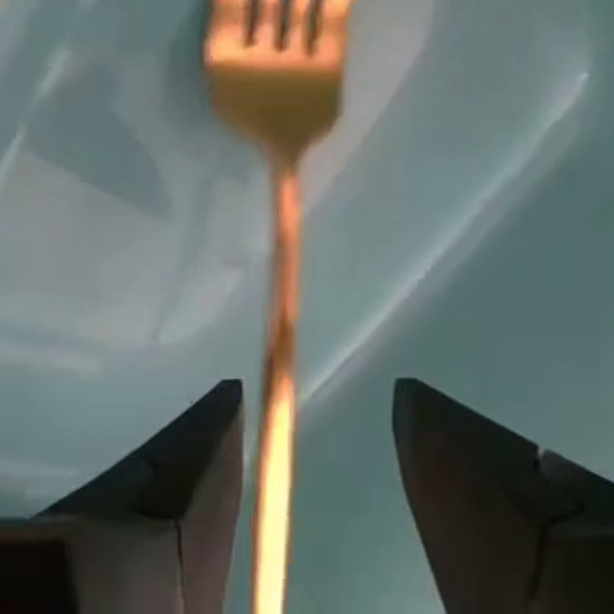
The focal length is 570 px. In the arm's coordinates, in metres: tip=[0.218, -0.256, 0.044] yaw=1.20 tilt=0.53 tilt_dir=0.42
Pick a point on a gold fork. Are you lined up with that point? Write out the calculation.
Gold fork: at (278, 193)
Where the gripper would land: (247, 267)
Error right in the picture: about 0.006 m
Error up in the picture: about 0.021 m
Picture right, in the arm's axes = (cos(yaw), sin(yaw)) = (cos(1.20), sin(1.20)) = (0.362, 0.932)
Picture up, in the arm's axes = (-sin(yaw), cos(yaw)) = (-0.932, 0.362)
Move = error right * picture right + error up * picture up = 0.006 * (0.362, 0.932) + 0.021 * (-0.932, 0.362) = (-0.017, 0.013) m
Goal = tip + move = (0.218, -0.256) + (-0.017, 0.013) = (0.201, -0.243) m
Length of the move = sqrt((-0.017)^2 + 0.013^2) = 0.021 m
Lined up (within 0.02 m)? 0.021 >= 0.02, so no
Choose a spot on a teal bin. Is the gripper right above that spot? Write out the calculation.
Teal bin: at (558, 246)
Where the gripper would land: (247, 267)
Error right in the picture: about 0.068 m
Error up in the picture: about 0.006 m
Picture right, in the arm's axes = (cos(yaw), sin(yaw)) = (cos(1.20), sin(1.20)) = (0.362, 0.932)
Picture up, in the arm's axes = (-sin(yaw), cos(yaw)) = (-0.932, 0.362)
Move = error right * picture right + error up * picture up = 0.068 * (0.362, 0.932) + 0.006 * (-0.932, 0.362) = (0.019, 0.066) m
Goal = tip + move = (0.218, -0.256) + (0.019, 0.066) = (0.237, -0.190) m
Length of the move = sqrt(0.019^2 + 0.066^2) = 0.069 m
Lined up (within 0.02 m)? 0.069 >= 0.02, so no
